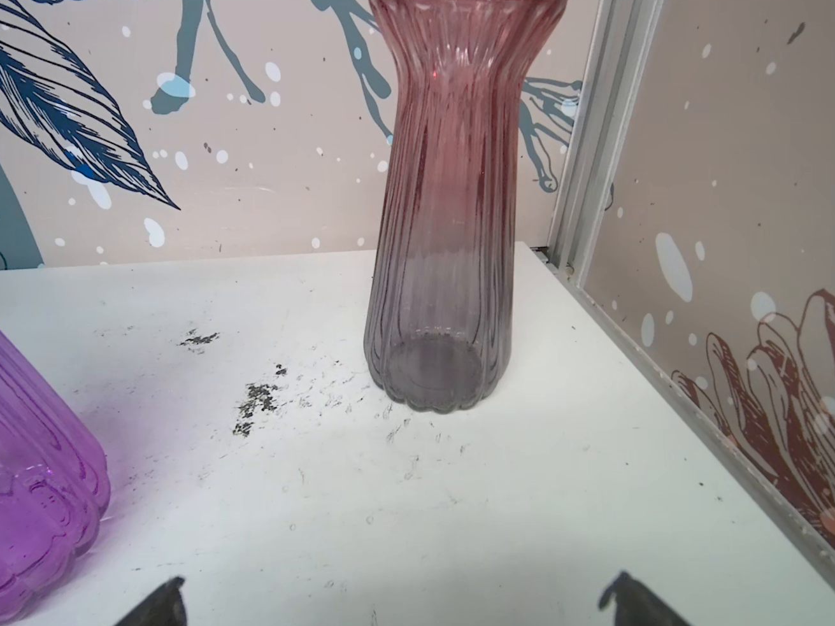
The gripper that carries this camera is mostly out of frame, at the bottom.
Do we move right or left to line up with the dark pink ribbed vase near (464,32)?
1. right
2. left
1
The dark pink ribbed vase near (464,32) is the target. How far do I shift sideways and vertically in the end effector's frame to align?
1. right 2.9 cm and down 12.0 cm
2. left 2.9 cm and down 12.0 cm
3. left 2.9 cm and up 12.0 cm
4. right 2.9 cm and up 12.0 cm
4
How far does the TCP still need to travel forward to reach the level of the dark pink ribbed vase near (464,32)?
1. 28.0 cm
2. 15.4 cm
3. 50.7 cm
2
